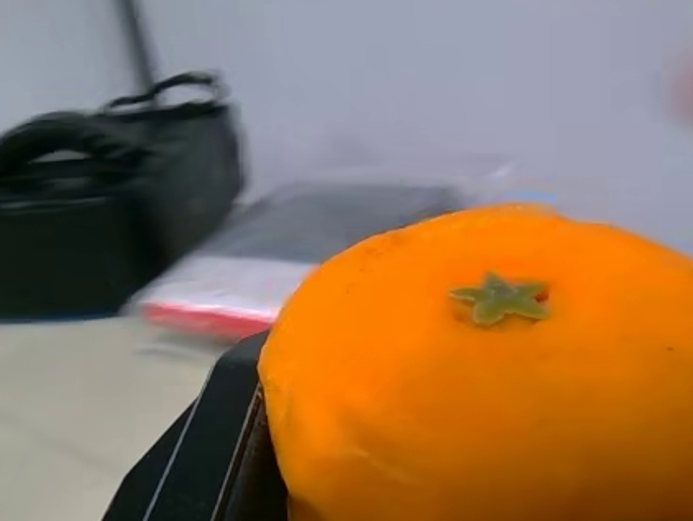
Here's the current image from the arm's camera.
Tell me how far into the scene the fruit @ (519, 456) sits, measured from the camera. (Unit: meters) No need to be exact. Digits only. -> 0.05
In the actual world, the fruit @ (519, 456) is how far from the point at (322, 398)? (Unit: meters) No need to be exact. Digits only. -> 0.02
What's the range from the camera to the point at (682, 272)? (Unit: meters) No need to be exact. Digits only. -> 0.06
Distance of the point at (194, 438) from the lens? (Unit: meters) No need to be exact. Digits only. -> 0.07
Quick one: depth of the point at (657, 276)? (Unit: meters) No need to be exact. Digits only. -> 0.06
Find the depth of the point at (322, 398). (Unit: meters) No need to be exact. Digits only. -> 0.06
